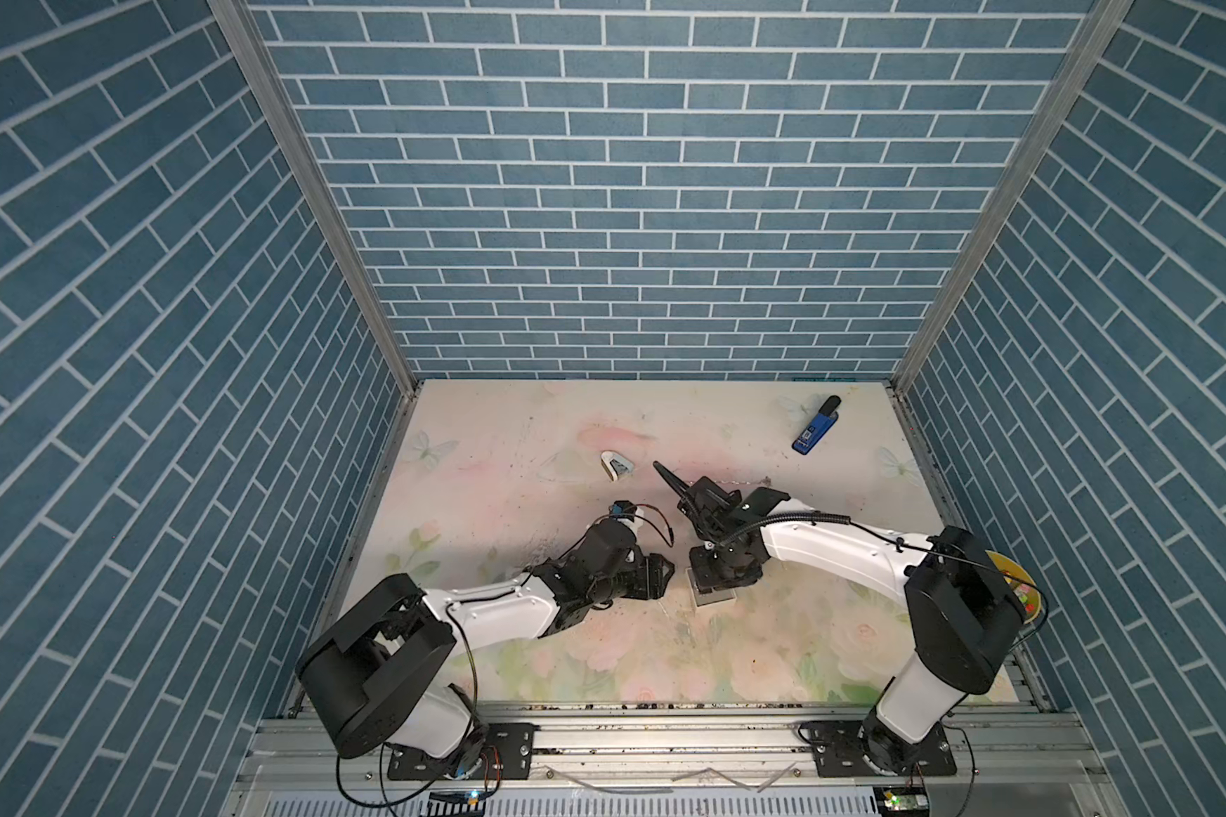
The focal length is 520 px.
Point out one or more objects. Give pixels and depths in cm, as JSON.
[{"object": "blue black stapler", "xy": [810, 437], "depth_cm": 110.2}]
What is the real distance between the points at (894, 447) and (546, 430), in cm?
76.3
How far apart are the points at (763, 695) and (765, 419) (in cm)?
58.0
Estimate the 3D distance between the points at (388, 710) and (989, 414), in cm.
105.9
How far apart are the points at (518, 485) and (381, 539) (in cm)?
27.0
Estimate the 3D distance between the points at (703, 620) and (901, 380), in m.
0.783
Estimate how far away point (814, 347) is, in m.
1.202
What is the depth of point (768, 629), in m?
0.874
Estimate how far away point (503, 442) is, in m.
1.124
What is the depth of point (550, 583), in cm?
64.7
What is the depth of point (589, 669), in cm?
83.0
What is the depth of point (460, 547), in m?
0.959
